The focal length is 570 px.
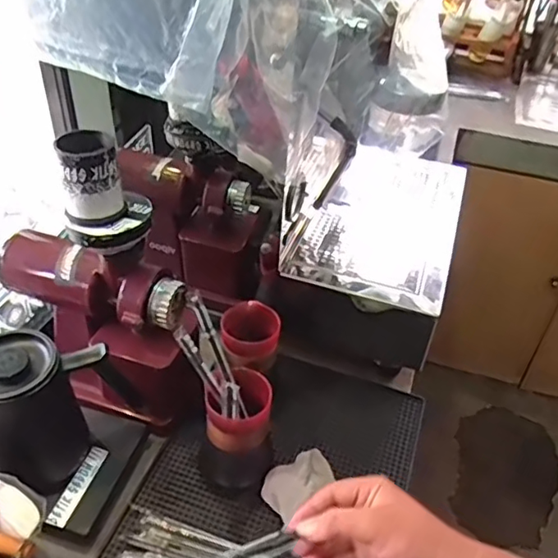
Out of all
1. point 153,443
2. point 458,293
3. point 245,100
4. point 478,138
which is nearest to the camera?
point 153,443

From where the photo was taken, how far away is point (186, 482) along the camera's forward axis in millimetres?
675

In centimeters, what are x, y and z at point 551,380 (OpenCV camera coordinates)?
(89.1, 33.1, 186.1)

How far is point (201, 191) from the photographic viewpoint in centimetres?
80.5

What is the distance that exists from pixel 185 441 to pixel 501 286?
1.293 metres

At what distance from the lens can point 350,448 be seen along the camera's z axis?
80.1 centimetres

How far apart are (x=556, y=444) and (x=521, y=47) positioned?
126.9 cm

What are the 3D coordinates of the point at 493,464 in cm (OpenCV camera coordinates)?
(62.1, 53.7, 164.8)

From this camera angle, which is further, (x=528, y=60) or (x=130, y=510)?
(x=528, y=60)

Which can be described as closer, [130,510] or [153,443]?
[130,510]

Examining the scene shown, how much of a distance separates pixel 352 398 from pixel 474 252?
1.017 m

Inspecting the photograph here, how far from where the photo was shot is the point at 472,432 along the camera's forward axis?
1710 mm

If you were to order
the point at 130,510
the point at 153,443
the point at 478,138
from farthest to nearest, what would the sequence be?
the point at 478,138, the point at 153,443, the point at 130,510

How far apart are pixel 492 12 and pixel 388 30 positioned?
1.564m

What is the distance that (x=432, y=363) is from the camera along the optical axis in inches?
76.47

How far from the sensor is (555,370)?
1836 millimetres

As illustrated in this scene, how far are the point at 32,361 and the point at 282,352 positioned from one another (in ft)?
1.141

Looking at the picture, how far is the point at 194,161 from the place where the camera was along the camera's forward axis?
2.647 ft

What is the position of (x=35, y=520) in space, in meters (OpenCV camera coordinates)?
(-0.224, 0.222, 0.526)

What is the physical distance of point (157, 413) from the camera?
718 mm

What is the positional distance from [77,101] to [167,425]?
0.996 meters

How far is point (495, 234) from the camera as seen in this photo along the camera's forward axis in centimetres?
161.1

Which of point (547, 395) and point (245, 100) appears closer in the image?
point (245, 100)
